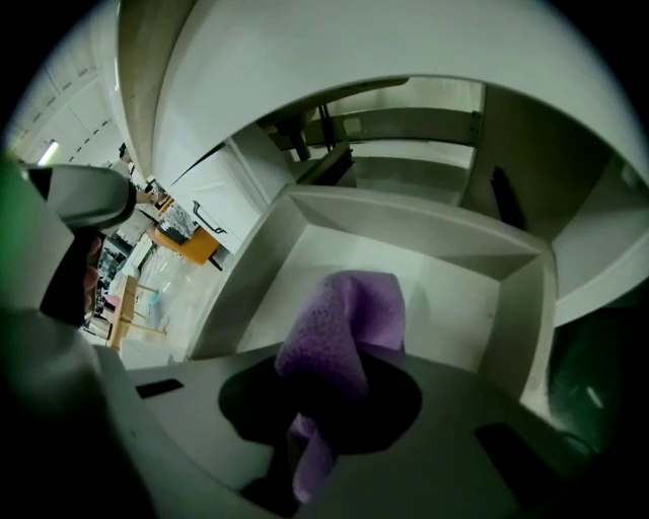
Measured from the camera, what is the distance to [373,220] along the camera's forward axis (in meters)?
0.129

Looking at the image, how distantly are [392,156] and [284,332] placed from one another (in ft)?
1.775

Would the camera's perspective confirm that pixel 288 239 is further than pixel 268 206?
Yes

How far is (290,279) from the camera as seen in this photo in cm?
17.7

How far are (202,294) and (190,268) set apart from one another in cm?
48.8

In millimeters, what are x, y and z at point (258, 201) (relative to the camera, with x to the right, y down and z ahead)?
(-79, -71, 163)

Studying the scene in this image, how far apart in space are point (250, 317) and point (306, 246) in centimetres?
11.2

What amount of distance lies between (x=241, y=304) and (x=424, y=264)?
19.2cm

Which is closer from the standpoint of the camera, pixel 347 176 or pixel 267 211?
pixel 267 211

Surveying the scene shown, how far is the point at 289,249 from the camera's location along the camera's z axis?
7.53 inches

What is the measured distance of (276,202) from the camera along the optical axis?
0.511 ft

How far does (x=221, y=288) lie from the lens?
13.2 cm

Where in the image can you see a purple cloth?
(349, 308)

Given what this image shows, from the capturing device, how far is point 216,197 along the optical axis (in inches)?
7.90

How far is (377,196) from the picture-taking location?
10.9cm

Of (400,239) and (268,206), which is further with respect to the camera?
(268,206)

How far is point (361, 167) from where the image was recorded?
19.62 inches

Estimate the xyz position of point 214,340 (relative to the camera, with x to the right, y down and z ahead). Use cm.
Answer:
(-12.1, 8.5, 13.5)

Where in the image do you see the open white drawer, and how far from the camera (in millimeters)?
(446, 304), 107 millimeters
